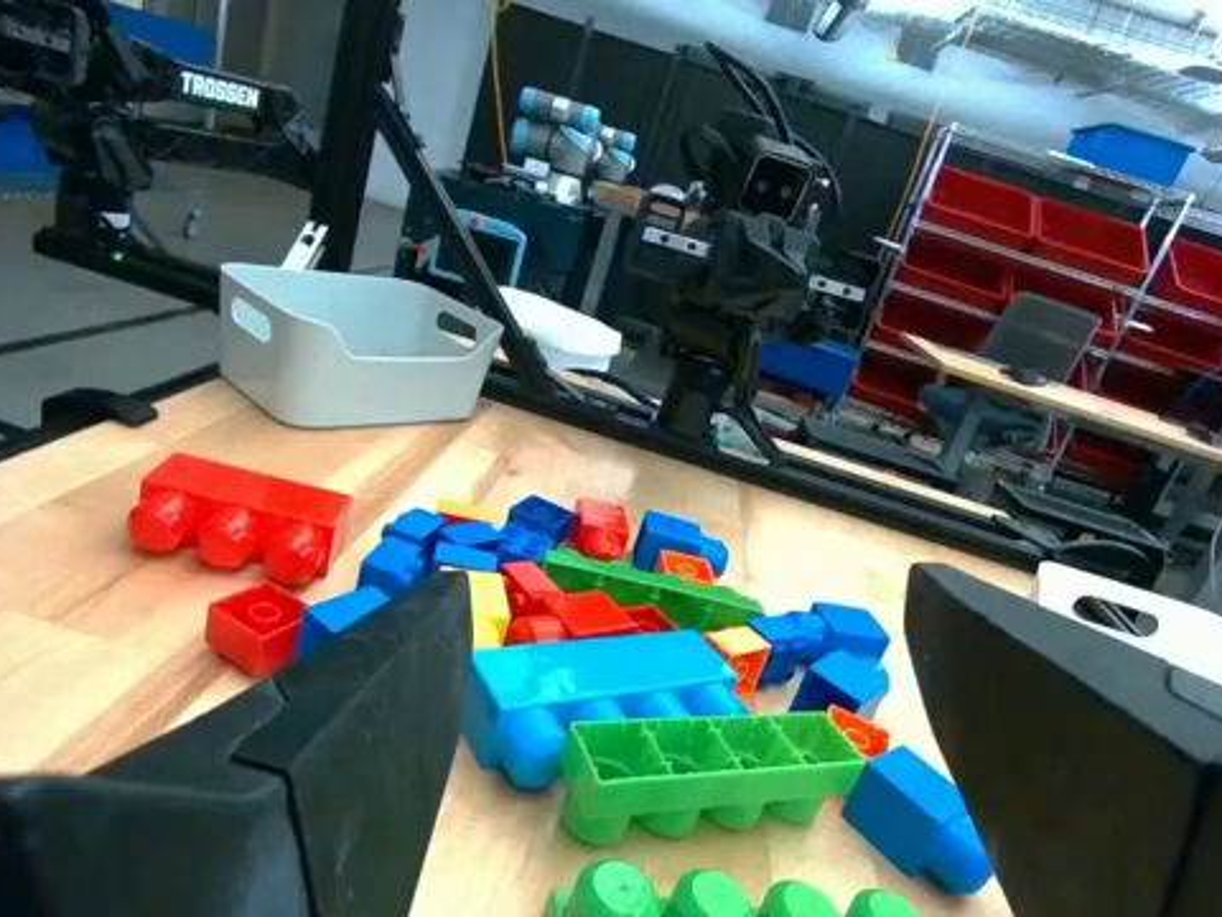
Which direction, as seen by the camera, would carry the small blue block seen at 843,678 away from the small red block seen at 255,620 rather than toward it: left or right?
Right
If you read the photo like a line of Hebrew text, does the small blue block seen at 843,678 come before or after the middle?
Before
Assuming grippers parked at each side edge of the image and the closer one picks things up, will the right gripper pick up the small red block seen at 255,620?
No
